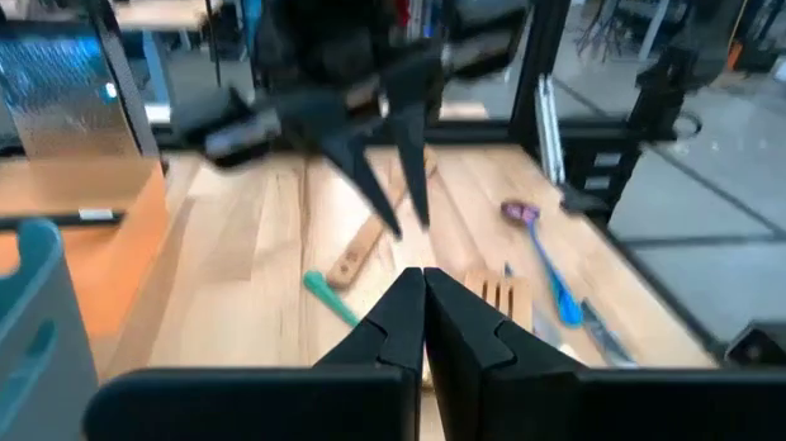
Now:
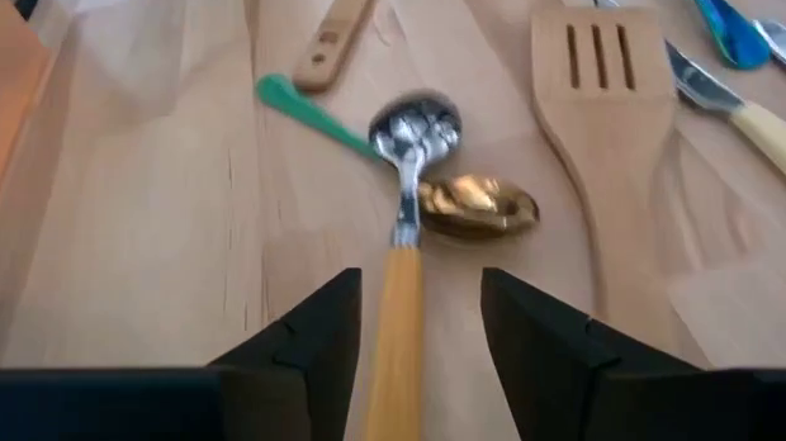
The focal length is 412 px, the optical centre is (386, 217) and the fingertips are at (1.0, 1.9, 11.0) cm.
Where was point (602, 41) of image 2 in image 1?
[500, 293]
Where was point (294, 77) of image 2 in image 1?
[327, 277]
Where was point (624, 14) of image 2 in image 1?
[516, 280]
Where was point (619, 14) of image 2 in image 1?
[513, 280]
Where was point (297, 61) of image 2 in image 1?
[331, 267]
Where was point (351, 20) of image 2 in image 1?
[366, 249]
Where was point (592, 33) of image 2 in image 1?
[496, 288]
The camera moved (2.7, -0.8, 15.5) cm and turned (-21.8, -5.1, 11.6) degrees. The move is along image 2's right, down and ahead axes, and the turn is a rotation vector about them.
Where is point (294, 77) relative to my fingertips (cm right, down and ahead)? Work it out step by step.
Same point in image 1: (327, 277)
Lens distortion: small
Without the rotation = (327, 277) rotated by (21.8, 5.1, -11.6) degrees = (361, 126)
Parallax in x = 361 - 294 = 67 px
Pixels from centre = 361 - 386 = -25 px
Depth = (focal length × move right - pixels from centre × move ahead) / parallax = (412 × 2.7 - (-25) × 15.5) / 67 = (1112.4 - (-387.5)) / 67 = 1499.9 / 67 = 22.4 cm
Right of the camera = (x - centre x) × depth / focal length = (294 - 386) × 22.4 / 412 = -5.0 cm
Down from the camera = (y - centre y) × depth / focal length = (77 - 217) × 22.4 / 412 = -7.6 cm
From the fingertips = (right, down, depth) - fingertips = (-5.0, -7.6, 22.4) - (1.0, 1.9, 11.0) = (-6.0, -9.5, 11.4) cm
Is that point where the fingertips would close? no
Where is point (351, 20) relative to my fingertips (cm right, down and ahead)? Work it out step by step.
Same point in image 1: (366, 249)
Lens distortion: small
Without the rotation = (366, 249) rotated by (21.8, 5.1, -11.6) degrees = (393, 89)
Parallax in y = 89 - 20 = 69 px
Pixels from centre = 89 - 217 = -128 px
Depth = (focal length × move down - pixels from centre × move ahead) / parallax = (412 × (-0.8) - (-128) × 15.5) / 69 = (-329.6 - (-1984)) / 69 = 1654.4 / 69 = 24.0 cm
Right of the camera = (x - centre x) × depth / focal length = (351 - 386) × 24.0 / 412 = -2.0 cm
Down from the camera = (y - centre y) × depth / focal length = (20 - 217) × 24.0 / 412 = -11.5 cm
From the fingertips = (right, down, depth) - fingertips = (-2.0, -11.5, 24.0) - (1.0, 1.9, 11.0) = (-3.0, -13.4, 13.0) cm
Is that point where the fingertips would close? no
